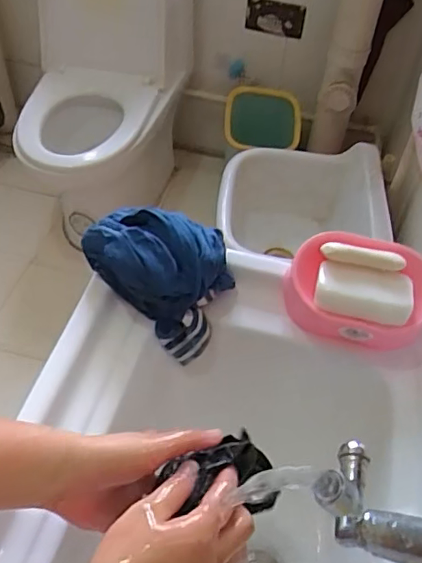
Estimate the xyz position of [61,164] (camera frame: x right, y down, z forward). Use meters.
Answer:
(-0.373, -0.291, 1.357)

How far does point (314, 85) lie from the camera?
1.86 meters

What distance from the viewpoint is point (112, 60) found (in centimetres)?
158.4

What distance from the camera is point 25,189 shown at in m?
1.88

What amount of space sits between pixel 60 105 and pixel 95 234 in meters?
1.18

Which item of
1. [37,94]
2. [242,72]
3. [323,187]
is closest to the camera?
[323,187]

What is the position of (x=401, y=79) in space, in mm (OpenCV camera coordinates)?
(612, -646, 1697)

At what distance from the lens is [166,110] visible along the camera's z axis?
1.68 m

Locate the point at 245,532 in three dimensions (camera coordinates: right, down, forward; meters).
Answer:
(0.026, 0.185, 0.395)

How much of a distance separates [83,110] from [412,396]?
1.36 metres

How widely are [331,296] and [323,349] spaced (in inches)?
3.15

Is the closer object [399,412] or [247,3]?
[399,412]

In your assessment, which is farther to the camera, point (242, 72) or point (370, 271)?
point (242, 72)

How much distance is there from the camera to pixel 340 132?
71.14 inches

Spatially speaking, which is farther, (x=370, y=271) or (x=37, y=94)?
(x=37, y=94)

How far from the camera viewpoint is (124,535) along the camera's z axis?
35.5 cm

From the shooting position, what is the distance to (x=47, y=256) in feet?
5.56

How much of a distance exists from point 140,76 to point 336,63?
0.58 m

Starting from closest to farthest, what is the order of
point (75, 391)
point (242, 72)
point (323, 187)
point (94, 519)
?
point (94, 519) → point (75, 391) → point (323, 187) → point (242, 72)

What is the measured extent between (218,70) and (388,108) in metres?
0.60

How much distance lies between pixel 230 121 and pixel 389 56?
0.55 meters

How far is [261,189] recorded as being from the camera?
1430 mm

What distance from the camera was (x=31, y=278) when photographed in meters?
1.68
